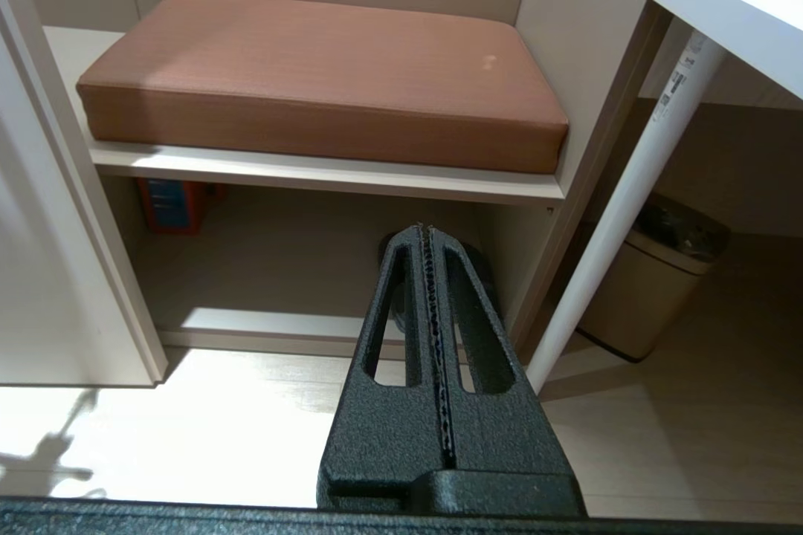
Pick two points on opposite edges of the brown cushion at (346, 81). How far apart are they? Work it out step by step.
True size ≈ 65.5 cm
Edge pixels: (96, 62), (553, 97)
Size in the image = sqrt((553 - 96)^2 + (97 - 62)^2) = 458 px
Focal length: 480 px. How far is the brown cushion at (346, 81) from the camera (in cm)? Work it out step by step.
Depth = focal length * true size / size in the image = 480 * 65.5 / 458 = 68.6 cm
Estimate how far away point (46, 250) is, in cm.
64.7
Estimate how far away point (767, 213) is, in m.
1.359
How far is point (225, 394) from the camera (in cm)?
88.4
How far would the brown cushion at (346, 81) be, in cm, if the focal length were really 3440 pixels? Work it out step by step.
Depth = focal length * true size / size in the image = 3440 * 65.5 / 458 = 492.0 cm
